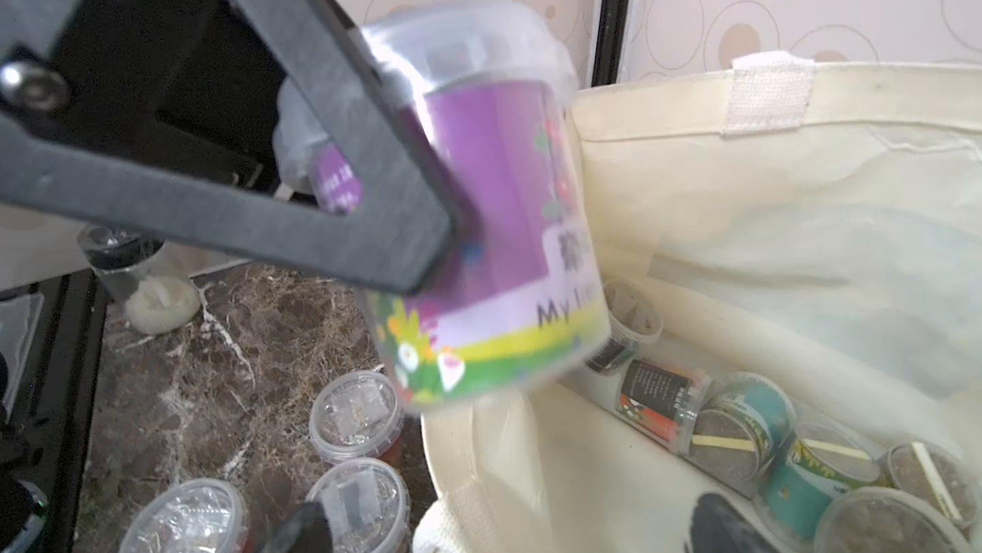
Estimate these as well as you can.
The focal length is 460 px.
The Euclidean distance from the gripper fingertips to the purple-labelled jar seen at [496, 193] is six centimetres.
